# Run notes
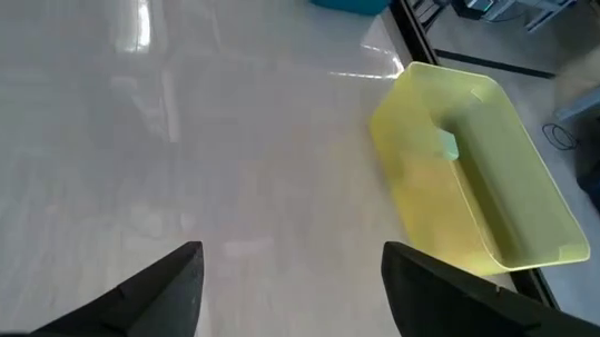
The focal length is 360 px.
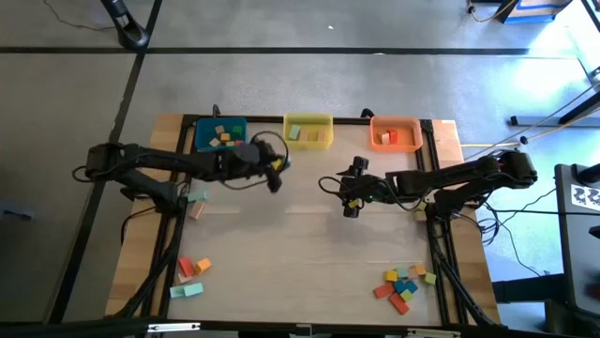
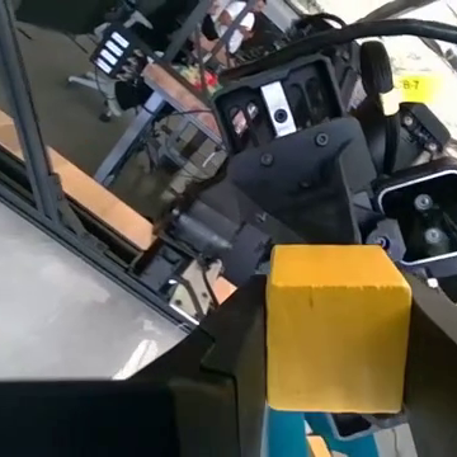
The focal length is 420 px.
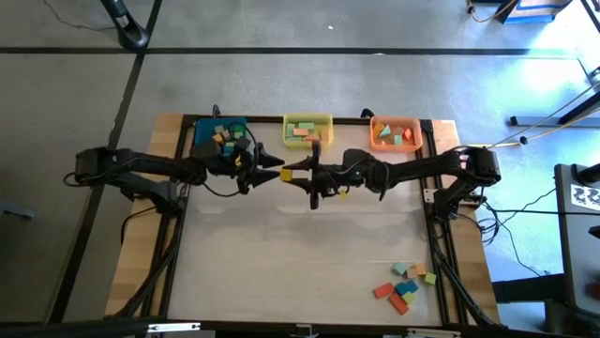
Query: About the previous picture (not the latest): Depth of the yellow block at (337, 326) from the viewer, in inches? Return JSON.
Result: {"value_in": 3.3}
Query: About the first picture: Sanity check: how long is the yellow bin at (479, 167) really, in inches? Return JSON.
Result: {"value_in": 8.1}
